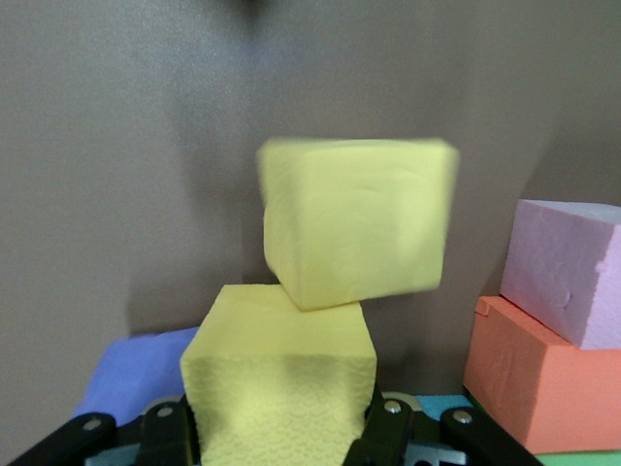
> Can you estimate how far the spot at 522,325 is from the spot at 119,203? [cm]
It comes to 21.4 cm.
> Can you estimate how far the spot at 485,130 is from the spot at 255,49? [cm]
It comes to 12.8 cm.
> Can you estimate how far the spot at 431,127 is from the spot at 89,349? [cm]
It comes to 21.9 cm.
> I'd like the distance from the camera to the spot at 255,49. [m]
About 0.178 m.
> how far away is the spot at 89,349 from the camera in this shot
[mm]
I'd say 203 mm.
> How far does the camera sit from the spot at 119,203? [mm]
Roughly 186 mm.
